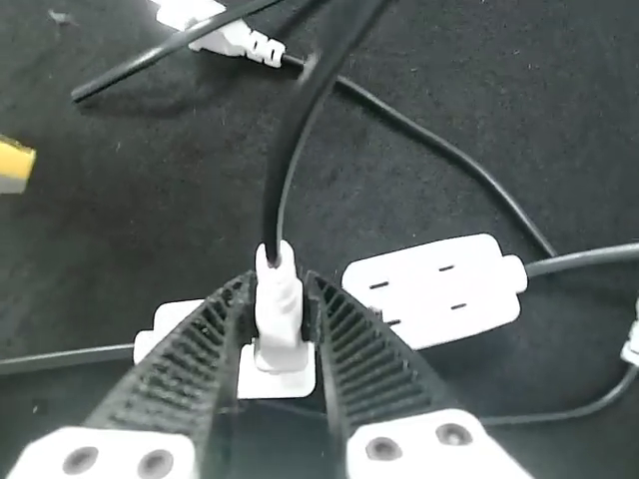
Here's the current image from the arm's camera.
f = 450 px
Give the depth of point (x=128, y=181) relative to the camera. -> 17.0 centimeters
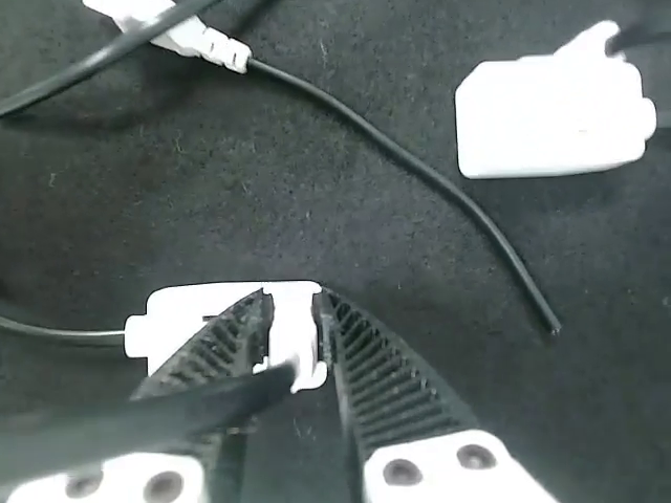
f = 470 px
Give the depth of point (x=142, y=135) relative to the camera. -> 15.2 centimeters
